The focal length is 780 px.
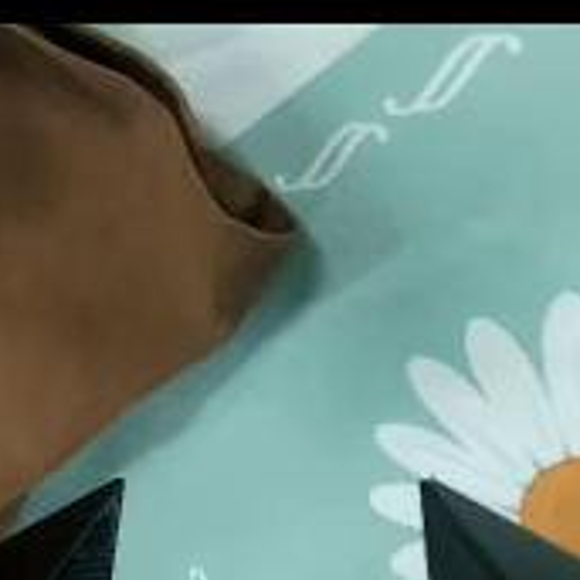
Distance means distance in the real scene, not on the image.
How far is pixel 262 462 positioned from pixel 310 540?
0.098 feet

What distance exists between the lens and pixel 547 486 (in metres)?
0.210

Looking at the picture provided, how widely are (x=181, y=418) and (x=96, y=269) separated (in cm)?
5.9

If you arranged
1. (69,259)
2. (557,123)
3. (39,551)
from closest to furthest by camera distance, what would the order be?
(39,551)
(557,123)
(69,259)

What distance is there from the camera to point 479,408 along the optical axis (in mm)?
215

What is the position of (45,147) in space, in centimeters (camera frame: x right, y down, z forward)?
(-7.5, -4.4, 24.1)

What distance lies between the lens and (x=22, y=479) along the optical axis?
275mm

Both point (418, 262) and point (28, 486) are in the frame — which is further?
point (28, 486)

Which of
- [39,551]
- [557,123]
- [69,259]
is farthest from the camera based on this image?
[69,259]

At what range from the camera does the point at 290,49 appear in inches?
8.58

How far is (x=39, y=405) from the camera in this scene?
0.866ft

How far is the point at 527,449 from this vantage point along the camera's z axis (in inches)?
8.30

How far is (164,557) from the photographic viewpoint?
28.1 centimetres

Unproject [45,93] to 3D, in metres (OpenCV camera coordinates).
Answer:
(-0.073, -0.059, 0.236)

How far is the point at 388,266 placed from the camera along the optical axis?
0.717 ft

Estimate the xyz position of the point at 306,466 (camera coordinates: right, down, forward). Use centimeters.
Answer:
(0.5, 5.6, 24.4)

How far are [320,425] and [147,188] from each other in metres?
0.089

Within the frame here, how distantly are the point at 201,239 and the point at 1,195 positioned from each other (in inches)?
2.93

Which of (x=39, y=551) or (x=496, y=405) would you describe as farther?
(x=496, y=405)

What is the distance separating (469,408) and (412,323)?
0.093 ft

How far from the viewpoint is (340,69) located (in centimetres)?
21.3

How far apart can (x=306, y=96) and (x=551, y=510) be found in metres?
0.132
